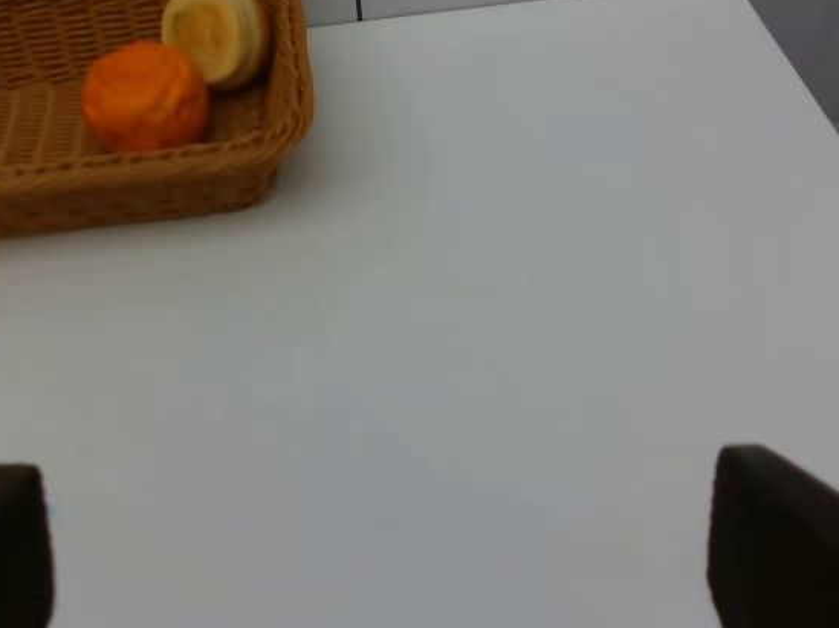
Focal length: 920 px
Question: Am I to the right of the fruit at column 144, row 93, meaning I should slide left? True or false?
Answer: True

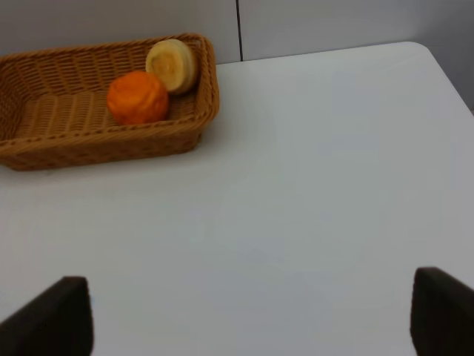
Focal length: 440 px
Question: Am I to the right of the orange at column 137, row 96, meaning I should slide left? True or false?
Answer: True

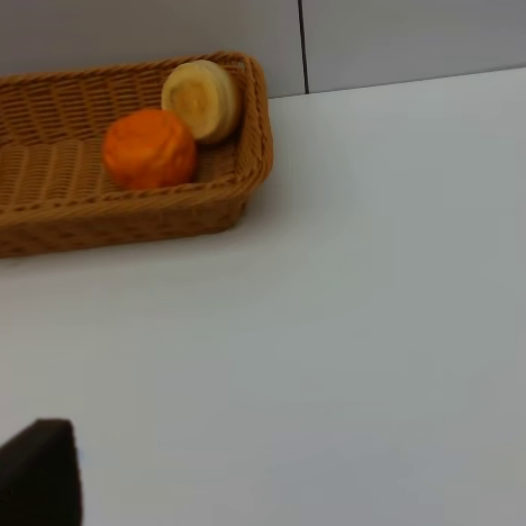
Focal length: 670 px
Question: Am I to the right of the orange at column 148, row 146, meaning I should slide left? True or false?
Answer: True

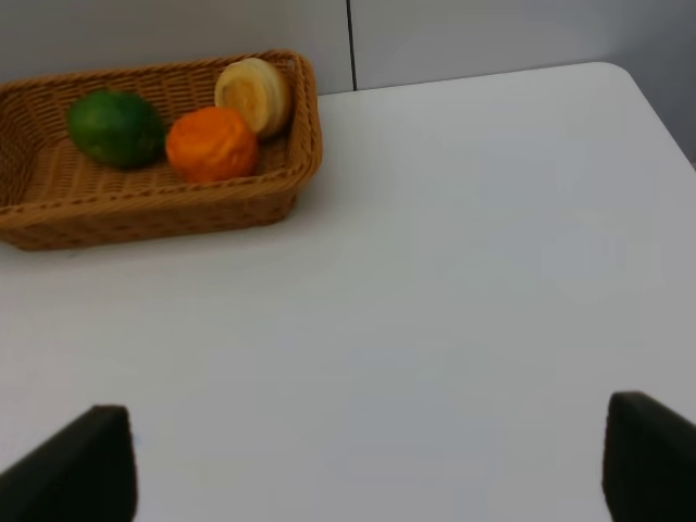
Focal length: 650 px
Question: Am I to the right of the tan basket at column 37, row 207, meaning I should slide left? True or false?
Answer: True

